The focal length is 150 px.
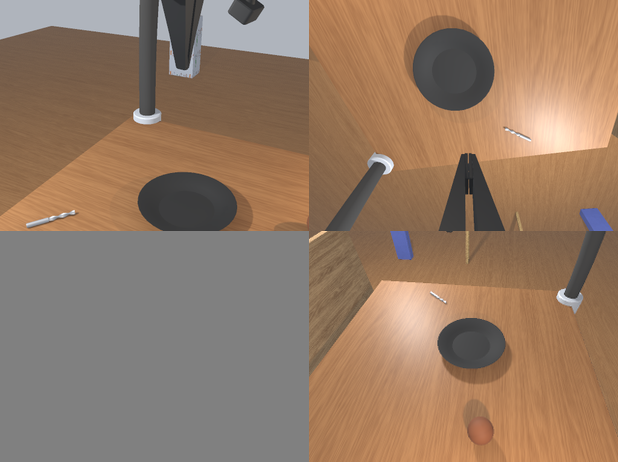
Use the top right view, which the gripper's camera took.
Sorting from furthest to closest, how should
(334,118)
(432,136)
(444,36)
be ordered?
(334,118) → (432,136) → (444,36)

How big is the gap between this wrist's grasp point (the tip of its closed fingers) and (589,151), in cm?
202.3

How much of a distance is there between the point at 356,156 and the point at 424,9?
79.06 inches

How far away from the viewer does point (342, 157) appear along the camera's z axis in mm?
1825

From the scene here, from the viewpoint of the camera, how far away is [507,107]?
45.6 cm

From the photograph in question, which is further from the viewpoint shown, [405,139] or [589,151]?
[589,151]

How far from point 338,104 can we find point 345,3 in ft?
4.825

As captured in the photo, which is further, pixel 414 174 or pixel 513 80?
pixel 414 174

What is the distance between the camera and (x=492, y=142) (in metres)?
0.521

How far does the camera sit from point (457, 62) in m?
0.396

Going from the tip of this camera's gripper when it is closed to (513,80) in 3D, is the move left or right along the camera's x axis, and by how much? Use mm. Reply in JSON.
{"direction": "right", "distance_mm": 131}

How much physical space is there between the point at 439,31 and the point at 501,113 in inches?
10.96

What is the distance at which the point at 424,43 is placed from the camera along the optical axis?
0.360 meters

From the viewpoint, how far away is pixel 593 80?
1.334 ft

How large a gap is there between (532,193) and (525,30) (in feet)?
7.059

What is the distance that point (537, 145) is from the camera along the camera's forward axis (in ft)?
1.697

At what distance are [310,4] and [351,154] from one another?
6.134 ft

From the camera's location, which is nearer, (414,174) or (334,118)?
(334,118)

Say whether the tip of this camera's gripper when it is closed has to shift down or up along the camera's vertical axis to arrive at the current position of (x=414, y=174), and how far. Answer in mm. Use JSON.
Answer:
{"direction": "down", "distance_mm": 699}

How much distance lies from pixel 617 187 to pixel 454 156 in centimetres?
241.1

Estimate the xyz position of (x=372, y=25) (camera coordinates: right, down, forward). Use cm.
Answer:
(-21.8, -21.4, 36.9)

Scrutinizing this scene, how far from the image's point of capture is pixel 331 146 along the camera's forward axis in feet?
5.737

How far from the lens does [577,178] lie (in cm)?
181.9

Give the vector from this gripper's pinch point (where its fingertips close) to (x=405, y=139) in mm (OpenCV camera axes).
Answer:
(-202, 45, 404)

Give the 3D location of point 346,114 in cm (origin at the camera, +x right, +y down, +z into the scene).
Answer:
(-116.1, -0.3, 153.7)

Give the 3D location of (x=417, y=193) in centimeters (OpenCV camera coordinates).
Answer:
(-62.5, 105.8, 209.1)

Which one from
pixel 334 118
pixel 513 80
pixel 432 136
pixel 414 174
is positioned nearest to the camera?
pixel 513 80
